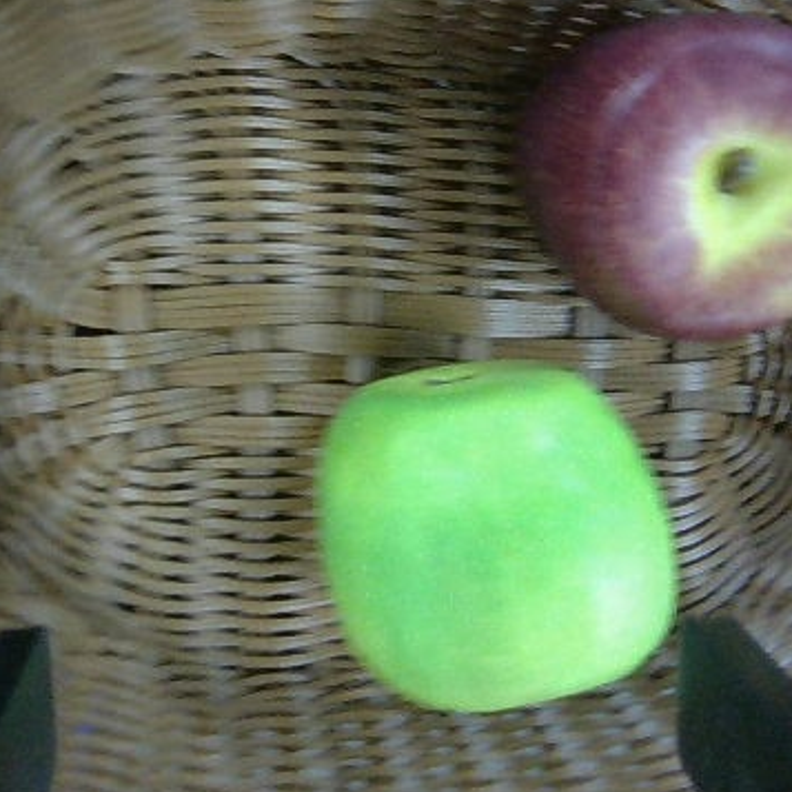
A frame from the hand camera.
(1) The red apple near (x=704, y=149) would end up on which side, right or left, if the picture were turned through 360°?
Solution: right
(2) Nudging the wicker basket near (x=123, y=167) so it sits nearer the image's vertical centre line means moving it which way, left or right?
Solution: right
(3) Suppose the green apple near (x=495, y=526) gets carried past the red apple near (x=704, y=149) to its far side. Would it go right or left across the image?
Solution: right
